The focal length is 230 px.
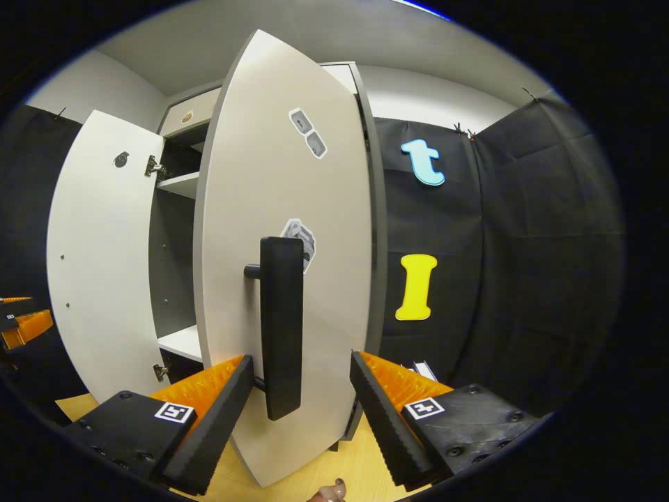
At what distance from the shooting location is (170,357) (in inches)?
15.57

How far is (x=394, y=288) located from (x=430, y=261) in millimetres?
217

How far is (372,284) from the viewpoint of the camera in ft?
0.984

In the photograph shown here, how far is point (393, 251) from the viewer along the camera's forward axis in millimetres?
959

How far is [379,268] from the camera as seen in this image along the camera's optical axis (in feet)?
0.978

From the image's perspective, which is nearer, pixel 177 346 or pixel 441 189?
pixel 177 346

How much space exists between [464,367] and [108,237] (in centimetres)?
147.9

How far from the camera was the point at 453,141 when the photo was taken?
37.37 inches

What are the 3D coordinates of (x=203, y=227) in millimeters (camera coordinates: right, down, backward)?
(-66, -14, -99)

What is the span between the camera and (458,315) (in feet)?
3.016

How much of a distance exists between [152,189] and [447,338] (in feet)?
4.269

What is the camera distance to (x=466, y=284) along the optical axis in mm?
922

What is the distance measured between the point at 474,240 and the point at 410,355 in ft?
2.255

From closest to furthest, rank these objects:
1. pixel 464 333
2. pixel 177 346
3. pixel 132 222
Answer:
pixel 132 222
pixel 177 346
pixel 464 333

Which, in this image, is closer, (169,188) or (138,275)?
(138,275)

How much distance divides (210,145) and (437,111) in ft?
4.760

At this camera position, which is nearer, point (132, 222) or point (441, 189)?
point (132, 222)

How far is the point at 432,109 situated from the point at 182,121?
1.318m

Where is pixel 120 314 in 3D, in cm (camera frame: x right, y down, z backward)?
(-42.3, 14.7, -27.2)

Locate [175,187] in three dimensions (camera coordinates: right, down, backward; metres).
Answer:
(-0.378, -0.184, -0.419)

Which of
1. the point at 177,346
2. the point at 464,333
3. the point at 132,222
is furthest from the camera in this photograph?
the point at 464,333

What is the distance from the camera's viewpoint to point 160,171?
1.257 ft

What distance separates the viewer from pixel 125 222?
0.299 meters
